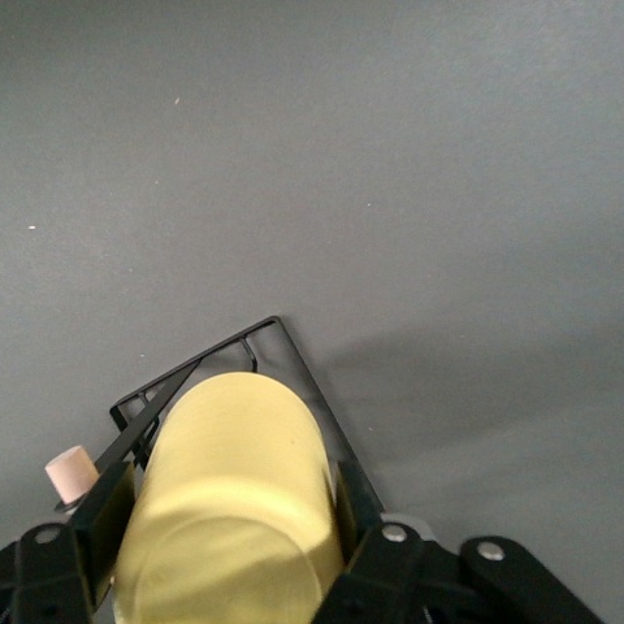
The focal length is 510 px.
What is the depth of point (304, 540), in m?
0.119
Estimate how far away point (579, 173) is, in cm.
30.2
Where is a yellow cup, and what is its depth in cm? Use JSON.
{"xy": [232, 536], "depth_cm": 11.9}
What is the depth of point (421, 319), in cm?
32.3
